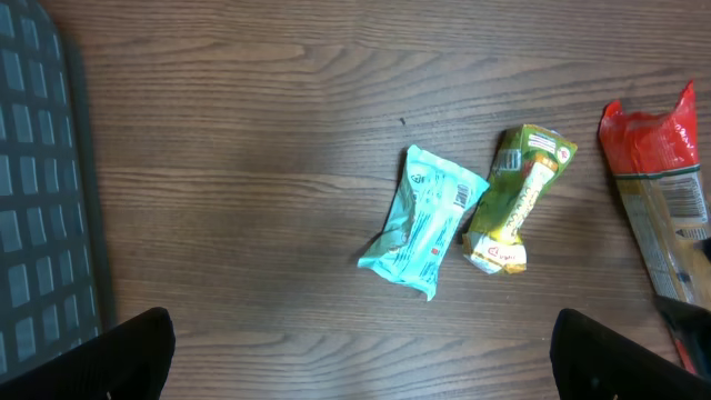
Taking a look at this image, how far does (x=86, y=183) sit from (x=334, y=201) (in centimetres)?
23.4

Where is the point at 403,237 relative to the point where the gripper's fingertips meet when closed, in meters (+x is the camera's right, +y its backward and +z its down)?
(0.044, -0.237, -0.001)

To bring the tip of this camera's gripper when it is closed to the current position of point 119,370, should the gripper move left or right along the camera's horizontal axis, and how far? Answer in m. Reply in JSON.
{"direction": "left", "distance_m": 0.050}

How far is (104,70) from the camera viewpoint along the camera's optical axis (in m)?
0.34

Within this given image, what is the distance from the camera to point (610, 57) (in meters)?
0.35

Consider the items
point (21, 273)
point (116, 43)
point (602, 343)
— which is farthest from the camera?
point (116, 43)

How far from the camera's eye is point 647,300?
371mm

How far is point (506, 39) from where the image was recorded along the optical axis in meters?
0.35

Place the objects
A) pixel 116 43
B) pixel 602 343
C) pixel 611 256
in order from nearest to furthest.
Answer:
1. pixel 602 343
2. pixel 116 43
3. pixel 611 256

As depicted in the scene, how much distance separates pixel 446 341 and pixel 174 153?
330mm

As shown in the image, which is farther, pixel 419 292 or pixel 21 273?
pixel 419 292

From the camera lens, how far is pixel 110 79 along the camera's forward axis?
13.51 inches

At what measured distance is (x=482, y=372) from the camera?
373mm

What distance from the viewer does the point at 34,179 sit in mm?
255

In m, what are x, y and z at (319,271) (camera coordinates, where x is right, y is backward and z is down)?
(-0.038, -0.362, 0.070)

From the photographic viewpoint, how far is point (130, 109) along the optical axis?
34.6 centimetres

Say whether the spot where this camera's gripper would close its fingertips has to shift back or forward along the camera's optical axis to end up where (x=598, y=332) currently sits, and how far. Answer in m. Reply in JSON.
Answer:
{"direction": "back", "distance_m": 0.017}

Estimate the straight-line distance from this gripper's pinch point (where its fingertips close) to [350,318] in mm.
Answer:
284

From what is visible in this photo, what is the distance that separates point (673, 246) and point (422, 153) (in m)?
0.25

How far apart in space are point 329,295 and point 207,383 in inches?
6.20

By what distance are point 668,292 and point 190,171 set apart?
0.49m

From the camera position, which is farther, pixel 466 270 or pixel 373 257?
pixel 466 270

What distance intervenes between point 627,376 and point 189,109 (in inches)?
14.66

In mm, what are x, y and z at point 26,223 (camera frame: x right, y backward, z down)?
(-226, -243, 15)

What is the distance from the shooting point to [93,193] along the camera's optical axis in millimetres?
347

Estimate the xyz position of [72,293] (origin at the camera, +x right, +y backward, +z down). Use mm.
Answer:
(-226, -284, 74)

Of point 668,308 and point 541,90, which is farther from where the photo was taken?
point 541,90
